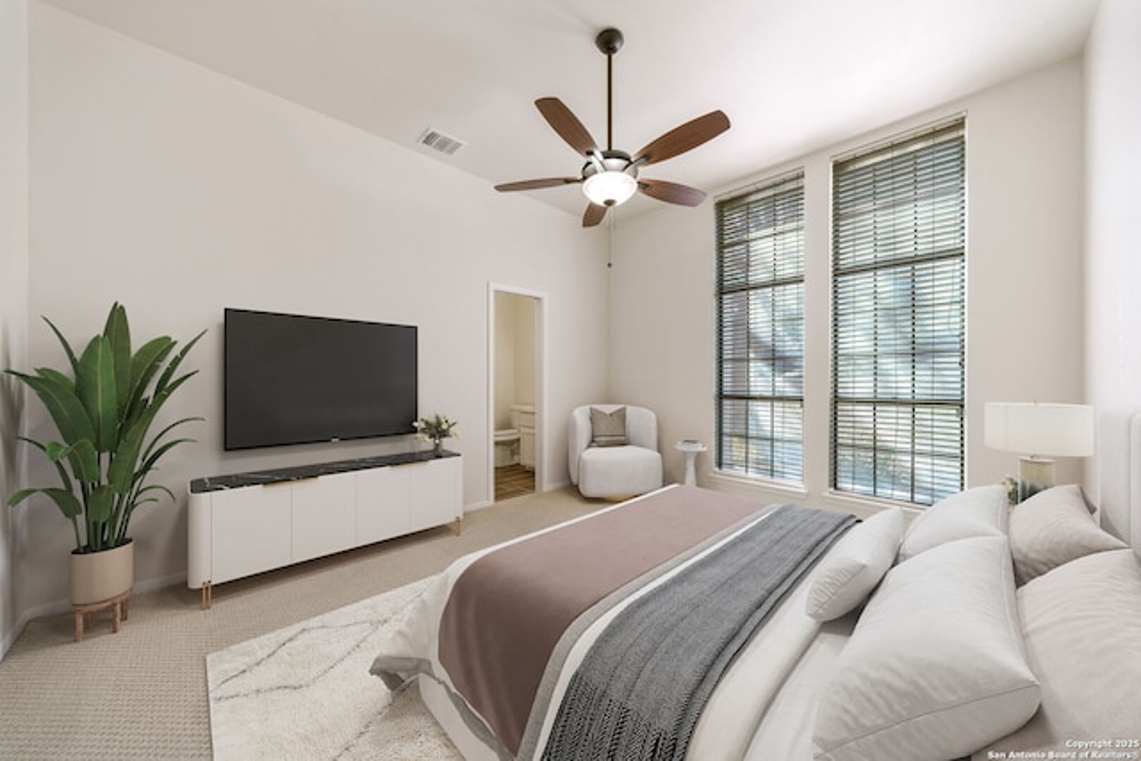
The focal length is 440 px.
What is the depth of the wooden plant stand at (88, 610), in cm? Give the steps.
Edge pixels: (74, 640), (131, 591)
True size ≈ 36.6 cm
Apparent size = √((131 - 74)² + (640 - 591)²) = 75 px
Distance from the camera = focal length × true size / apparent size = 440 × 36.6 / 75 = 214.7 cm
